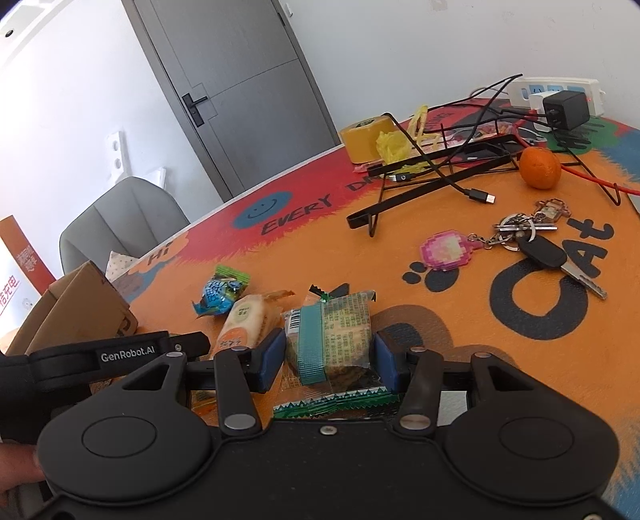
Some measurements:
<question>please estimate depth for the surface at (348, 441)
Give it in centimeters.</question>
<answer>5.2 cm</answer>
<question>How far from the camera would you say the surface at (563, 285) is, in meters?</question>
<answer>0.145 m</answer>
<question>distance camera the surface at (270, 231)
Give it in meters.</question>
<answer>0.352 m</answer>
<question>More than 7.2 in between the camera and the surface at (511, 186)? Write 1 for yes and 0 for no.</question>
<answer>1</answer>
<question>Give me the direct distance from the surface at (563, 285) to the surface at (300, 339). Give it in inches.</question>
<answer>6.4 in</answer>
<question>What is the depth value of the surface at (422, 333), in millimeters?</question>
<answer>168 mm</answer>
